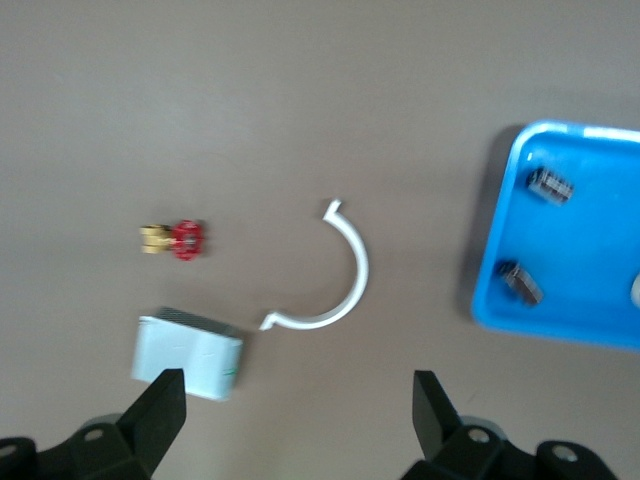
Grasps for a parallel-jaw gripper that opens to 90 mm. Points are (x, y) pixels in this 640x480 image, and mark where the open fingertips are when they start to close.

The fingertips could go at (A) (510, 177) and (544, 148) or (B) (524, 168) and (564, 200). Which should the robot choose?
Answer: B

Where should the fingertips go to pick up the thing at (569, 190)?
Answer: [[529, 202], [557, 168]]

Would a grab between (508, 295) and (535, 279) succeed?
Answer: Yes

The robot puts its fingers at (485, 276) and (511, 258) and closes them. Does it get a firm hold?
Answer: No

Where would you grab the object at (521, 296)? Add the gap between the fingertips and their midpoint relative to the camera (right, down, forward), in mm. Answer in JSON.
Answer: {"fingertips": [[502, 292], [532, 269]], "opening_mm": 48, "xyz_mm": [258, 49, 511]}

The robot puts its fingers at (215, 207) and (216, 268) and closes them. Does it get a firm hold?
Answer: No

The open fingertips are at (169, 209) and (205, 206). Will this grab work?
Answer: No

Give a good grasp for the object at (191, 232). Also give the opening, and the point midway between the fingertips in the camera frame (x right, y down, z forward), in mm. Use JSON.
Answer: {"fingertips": [[174, 223], [210, 247]], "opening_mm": 54, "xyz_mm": [-170, -11, 502]}

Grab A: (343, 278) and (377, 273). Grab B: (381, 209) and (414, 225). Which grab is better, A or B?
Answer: A

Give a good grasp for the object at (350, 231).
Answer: [[343, 287], [364, 298]]

